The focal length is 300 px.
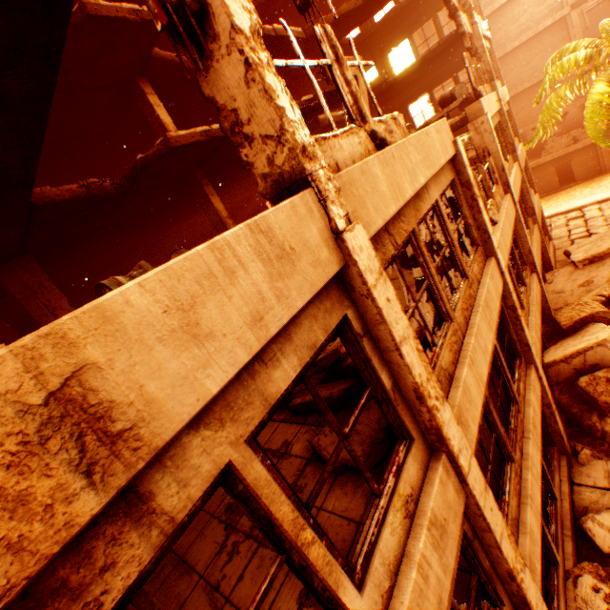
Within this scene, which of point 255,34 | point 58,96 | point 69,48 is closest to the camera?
point 255,34

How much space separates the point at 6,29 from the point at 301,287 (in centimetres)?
370

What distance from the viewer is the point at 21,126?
13.2 ft

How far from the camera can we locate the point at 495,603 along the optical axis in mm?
3896

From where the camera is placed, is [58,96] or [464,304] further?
[58,96]

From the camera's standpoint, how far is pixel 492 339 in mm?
5348

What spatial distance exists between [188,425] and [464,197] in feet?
22.2

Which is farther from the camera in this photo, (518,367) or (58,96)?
(58,96)

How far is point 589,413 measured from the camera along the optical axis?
847cm

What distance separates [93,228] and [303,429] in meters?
9.74

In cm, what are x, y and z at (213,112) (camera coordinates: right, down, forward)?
(-431, -910, 1445)

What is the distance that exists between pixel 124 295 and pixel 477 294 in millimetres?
5824

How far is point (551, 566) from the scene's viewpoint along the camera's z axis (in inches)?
241

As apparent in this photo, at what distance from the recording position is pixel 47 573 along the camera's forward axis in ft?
3.65

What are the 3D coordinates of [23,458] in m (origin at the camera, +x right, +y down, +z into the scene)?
(-0.96, 0.52, 1.04)

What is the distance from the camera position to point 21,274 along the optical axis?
864 cm

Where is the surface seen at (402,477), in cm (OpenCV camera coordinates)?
(91, 160, 283)

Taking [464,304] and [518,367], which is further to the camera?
[518,367]

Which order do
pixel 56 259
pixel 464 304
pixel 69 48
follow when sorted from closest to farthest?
1. pixel 464 304
2. pixel 69 48
3. pixel 56 259

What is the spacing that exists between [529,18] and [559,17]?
6.52 feet

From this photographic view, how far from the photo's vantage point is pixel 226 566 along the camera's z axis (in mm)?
3459

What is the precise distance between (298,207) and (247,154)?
737 millimetres

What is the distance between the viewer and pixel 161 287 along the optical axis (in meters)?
1.47
